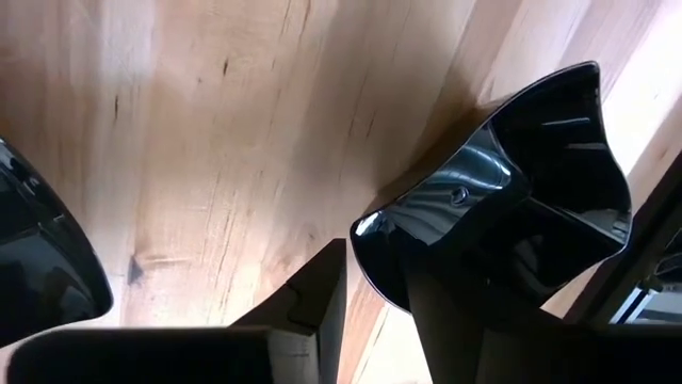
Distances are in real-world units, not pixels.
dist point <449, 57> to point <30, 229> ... 5.1 inches.
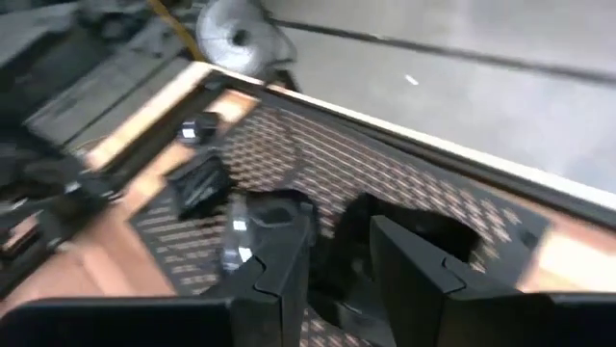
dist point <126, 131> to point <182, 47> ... 97.3 inches.
